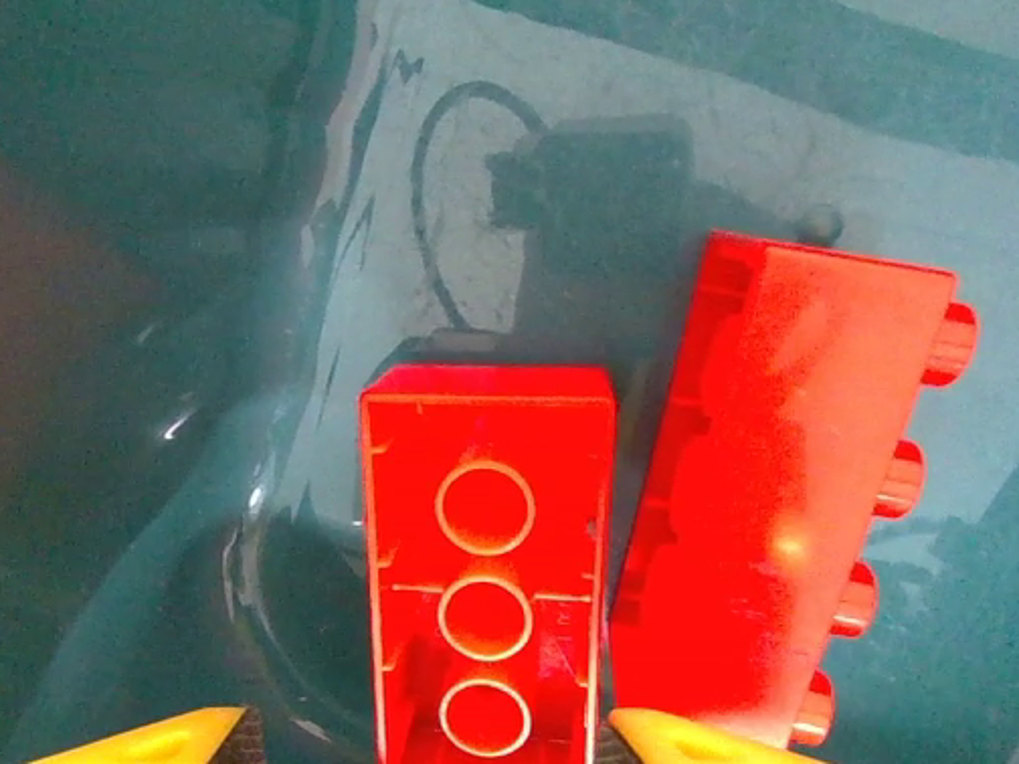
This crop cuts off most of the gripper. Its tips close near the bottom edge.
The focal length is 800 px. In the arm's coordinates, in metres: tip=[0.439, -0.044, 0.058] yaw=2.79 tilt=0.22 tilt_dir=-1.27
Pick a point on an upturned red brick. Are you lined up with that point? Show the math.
Upturned red brick: pixel (486, 589)
Where the gripper would land: (446, 657)
Gap right in the image ~ 0.005 m
Gap up in the image ~ 0.012 m
Image right, in the arm's axes = (cos(yaw), sin(yaw)) = (cos(2.79), sin(2.79)) = (-0.939, 0.344)
Image up, in the arm's axes = (-sin(yaw), cos(yaw)) = (-0.344, -0.939)
Move = gap right * image right + gap up * image up = 0.005 * (-0.939, 0.344) + 0.012 * (-0.344, -0.939) = (-0.009, -0.010) m
Goal = tip + move = (0.439, -0.044) + (-0.009, -0.010) = (0.430, -0.054) m
Length of the move = sqrt((-0.009)**2 + (-0.010)**2) = 0.013 m
Lined up (within 0.02 m)? 0.013 < 0.02, so yes
